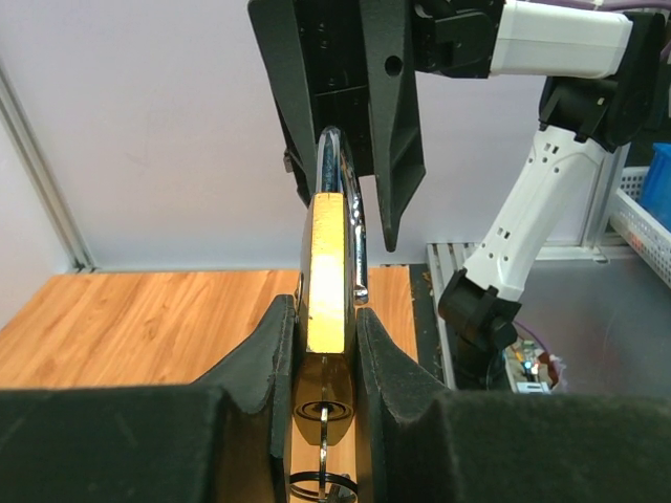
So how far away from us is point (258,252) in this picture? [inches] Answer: 36.6
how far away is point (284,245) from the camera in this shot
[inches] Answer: 36.1
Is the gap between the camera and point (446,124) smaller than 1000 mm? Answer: yes
